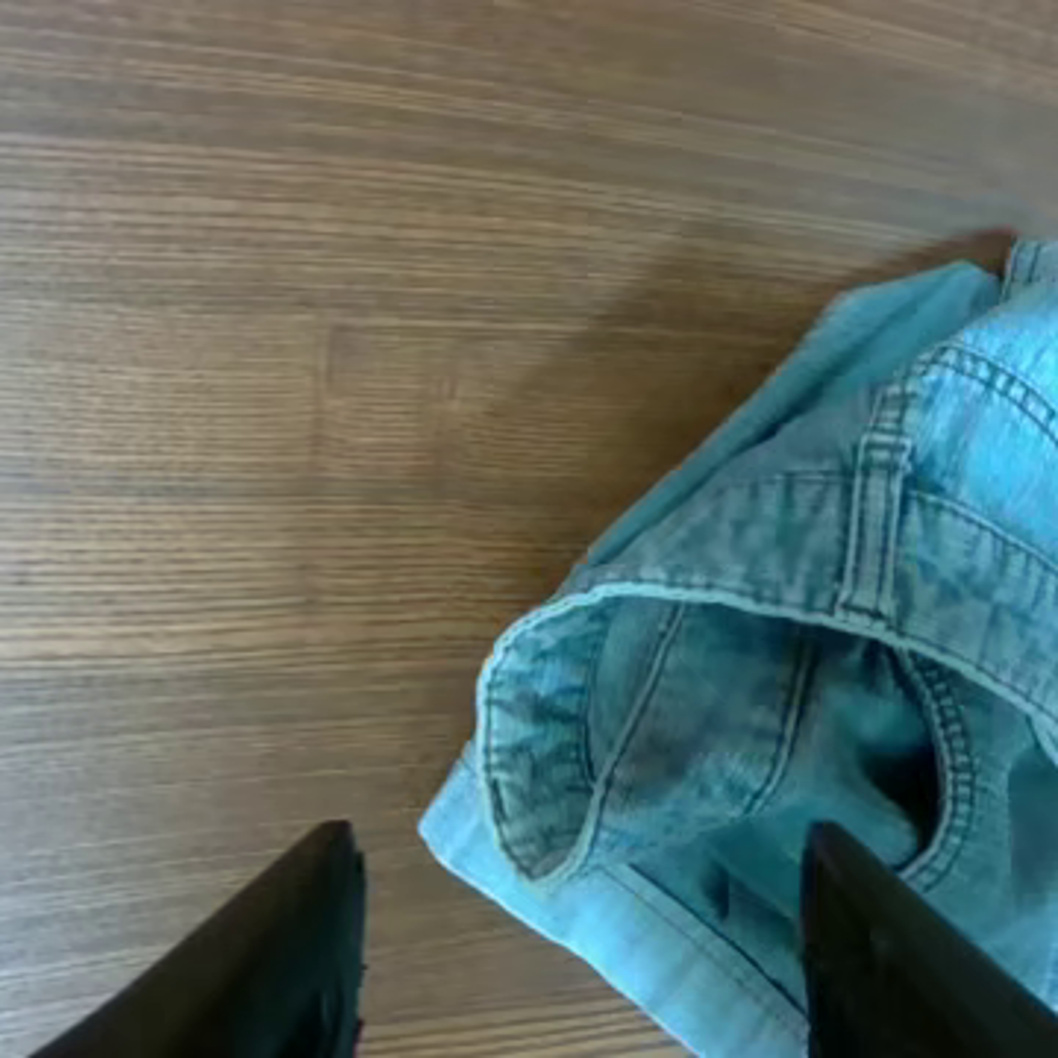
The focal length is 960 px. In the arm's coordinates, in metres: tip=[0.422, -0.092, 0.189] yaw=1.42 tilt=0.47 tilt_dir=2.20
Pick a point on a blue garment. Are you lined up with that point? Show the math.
Blue garment: pixel (1015, 539)
Spot straight below the gripper: (360, 558)
Gap right in the picture ≈ 0.153 m
Gap up in the picture ≈ 0.013 m
Picture right, in the arm's axes = (cos(yaw), sin(yaw)) = (cos(1.42), sin(1.42)) = (0.150, 0.989)
Picture up, in the arm's axes = (-sin(yaw), cos(yaw)) = (-0.989, 0.150)
Move = gap right × picture right + gap up × picture up = 0.153 × (0.150, 0.989) + 0.013 × (-0.989, 0.150) = (0.010, 0.153) m
New position = tip + move = (0.422, -0.092) + (0.010, 0.153) = (0.432, 0.061) m
Length of the move = √(0.010² + 0.153²) = 0.153 m
Lined up (within 0.02 m)? 0.153 ≥ 0.02, so no
